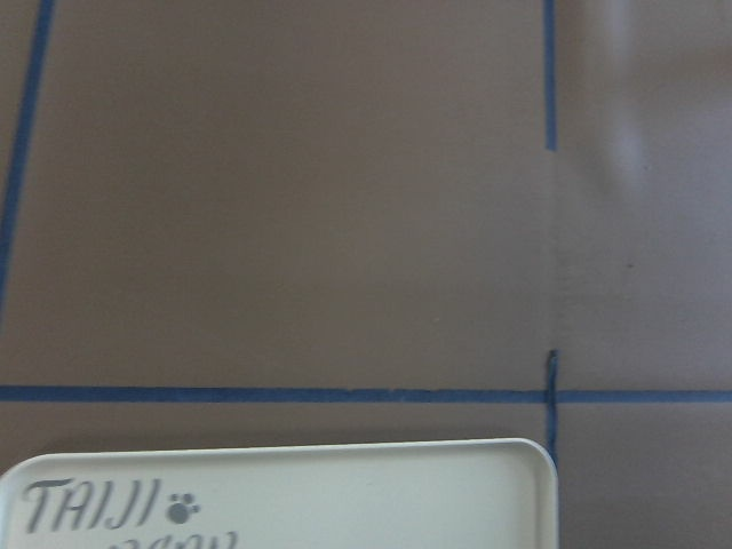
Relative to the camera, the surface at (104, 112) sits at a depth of 37.3 cm.
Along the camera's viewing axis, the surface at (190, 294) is 37.0 cm out.
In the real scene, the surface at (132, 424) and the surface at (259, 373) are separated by 8.7 cm, point to point.
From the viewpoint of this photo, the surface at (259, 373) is 37.3 cm away.
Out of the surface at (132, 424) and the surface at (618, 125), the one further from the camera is the surface at (618, 125).
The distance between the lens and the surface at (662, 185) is 48.5 cm.
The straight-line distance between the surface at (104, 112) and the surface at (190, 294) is 14.2 cm.
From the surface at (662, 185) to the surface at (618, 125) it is 6.9 cm.
